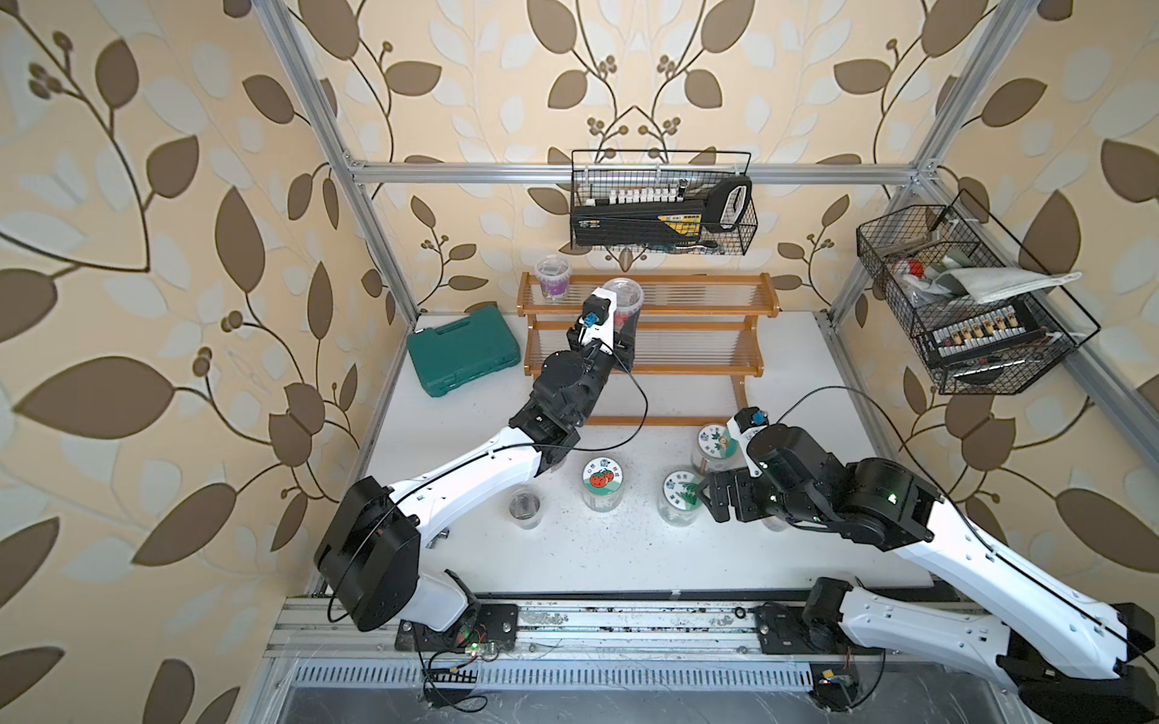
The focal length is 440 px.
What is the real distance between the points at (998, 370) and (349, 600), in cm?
92.0
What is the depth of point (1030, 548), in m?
0.71
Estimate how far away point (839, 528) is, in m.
0.47
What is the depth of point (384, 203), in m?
1.01
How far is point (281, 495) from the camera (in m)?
0.78
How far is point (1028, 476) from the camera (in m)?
0.71
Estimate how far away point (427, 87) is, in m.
0.83
